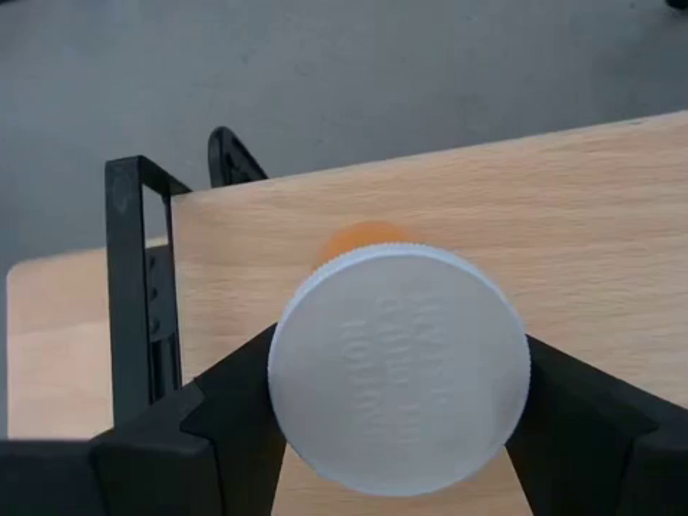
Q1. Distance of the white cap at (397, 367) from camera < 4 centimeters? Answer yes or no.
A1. no

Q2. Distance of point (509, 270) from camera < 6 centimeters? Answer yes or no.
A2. no

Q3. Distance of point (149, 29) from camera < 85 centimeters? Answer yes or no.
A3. no

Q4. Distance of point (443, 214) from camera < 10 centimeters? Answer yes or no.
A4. no

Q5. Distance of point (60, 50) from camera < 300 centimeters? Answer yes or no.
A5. yes

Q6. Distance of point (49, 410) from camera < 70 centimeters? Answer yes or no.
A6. yes

